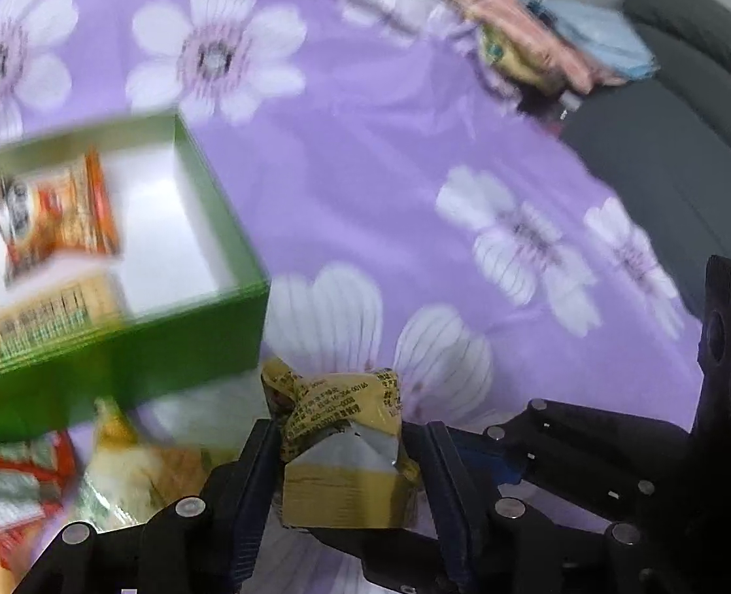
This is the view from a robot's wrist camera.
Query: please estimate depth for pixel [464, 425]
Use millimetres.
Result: Approx. 237mm
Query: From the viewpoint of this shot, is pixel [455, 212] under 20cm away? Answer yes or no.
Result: No
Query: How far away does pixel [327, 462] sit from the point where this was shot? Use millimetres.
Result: Approx. 99mm
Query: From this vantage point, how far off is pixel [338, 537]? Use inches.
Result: Approx. 4in
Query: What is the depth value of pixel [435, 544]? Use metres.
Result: Approx. 0.09m
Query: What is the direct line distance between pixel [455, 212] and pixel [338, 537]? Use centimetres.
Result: Approx. 35cm
